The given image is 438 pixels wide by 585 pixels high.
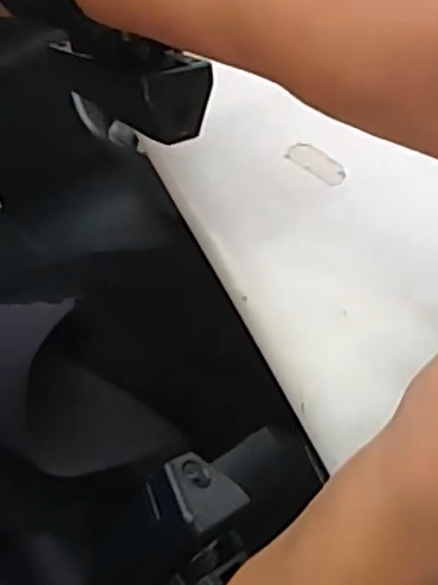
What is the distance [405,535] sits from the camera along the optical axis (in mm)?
184

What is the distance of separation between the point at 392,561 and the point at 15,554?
281 millimetres

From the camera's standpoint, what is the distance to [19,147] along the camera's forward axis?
110.7 centimetres

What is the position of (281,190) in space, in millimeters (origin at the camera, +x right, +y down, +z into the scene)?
(32, -51, 355)

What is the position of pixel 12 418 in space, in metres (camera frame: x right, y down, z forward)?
(-0.108, 0.067, 0.406)

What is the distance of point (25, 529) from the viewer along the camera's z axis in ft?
1.362

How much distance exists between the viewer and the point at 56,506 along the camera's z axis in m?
0.422

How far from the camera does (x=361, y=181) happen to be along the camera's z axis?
0.351m

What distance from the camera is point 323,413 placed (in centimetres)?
31.9

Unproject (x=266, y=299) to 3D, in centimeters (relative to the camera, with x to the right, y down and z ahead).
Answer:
(2.4, 0.3, 33.9)

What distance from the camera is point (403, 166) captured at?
1.141 ft

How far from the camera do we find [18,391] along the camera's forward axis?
0.410 m

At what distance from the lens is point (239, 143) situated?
360 millimetres

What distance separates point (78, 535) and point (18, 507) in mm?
37
